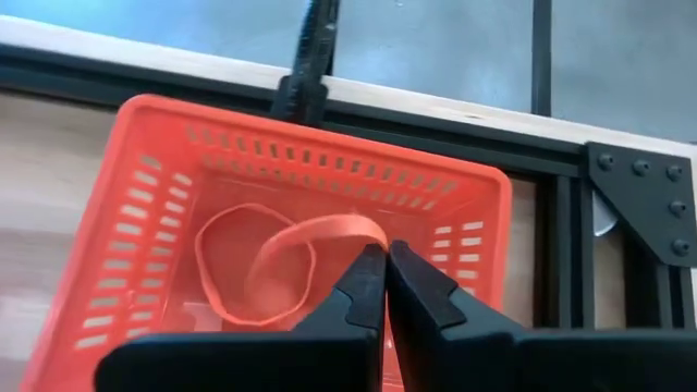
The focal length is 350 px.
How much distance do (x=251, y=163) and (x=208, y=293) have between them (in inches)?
2.56

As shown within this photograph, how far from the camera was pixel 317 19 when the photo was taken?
167 mm

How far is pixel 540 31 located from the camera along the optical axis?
1.28m

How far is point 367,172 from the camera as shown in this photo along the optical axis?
6.16 inches

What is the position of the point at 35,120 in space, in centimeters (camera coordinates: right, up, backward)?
(-16.8, 4.0, -18.4)

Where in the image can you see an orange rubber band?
[261,271]

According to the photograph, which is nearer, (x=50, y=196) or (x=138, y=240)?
(x=138, y=240)

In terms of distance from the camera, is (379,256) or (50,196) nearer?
(379,256)

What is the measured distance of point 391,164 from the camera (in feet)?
0.48

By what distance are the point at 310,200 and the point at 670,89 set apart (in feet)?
5.44

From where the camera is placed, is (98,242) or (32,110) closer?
(98,242)

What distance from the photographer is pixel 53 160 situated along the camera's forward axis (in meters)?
0.18

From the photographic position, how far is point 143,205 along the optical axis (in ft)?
0.47

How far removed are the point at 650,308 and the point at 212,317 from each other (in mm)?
222

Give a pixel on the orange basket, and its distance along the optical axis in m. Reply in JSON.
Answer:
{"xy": [143, 218], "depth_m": 0.146}

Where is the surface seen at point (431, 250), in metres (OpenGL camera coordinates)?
(0.040, -0.029, -0.187)

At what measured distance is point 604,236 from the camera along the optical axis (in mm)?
195

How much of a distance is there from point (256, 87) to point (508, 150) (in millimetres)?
137

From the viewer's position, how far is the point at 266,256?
174mm
